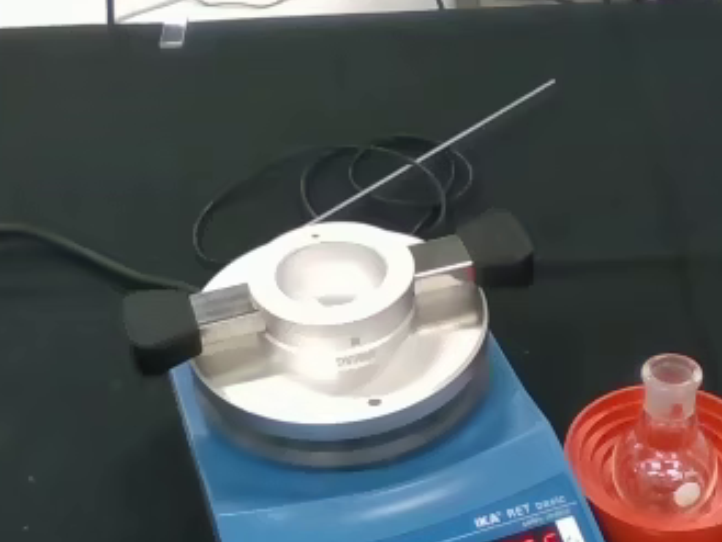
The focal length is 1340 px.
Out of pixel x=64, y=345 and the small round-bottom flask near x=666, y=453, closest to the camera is the small round-bottom flask near x=666, y=453.
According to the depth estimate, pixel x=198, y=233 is 85.1 centimeters from the camera.
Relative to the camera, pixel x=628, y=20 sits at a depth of 103.4 centimeters.
